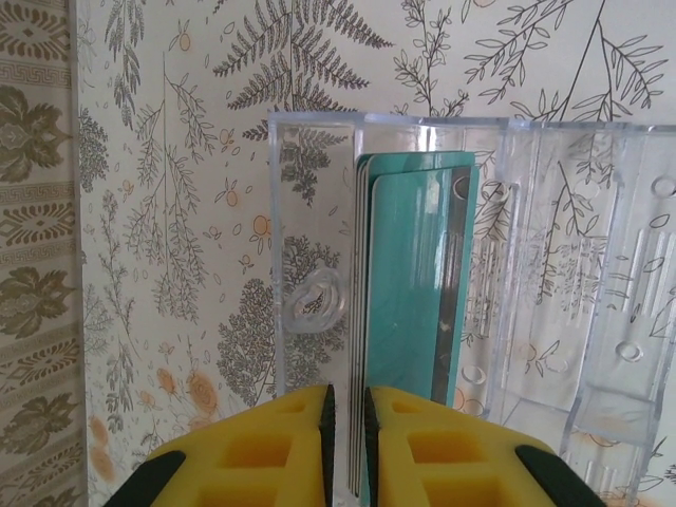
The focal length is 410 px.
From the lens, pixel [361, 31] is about 18 cm away.
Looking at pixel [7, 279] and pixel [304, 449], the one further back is pixel [7, 279].
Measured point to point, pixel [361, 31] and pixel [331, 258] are 10 cm apart.
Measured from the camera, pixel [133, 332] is 32 cm away.
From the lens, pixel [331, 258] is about 21 cm away.
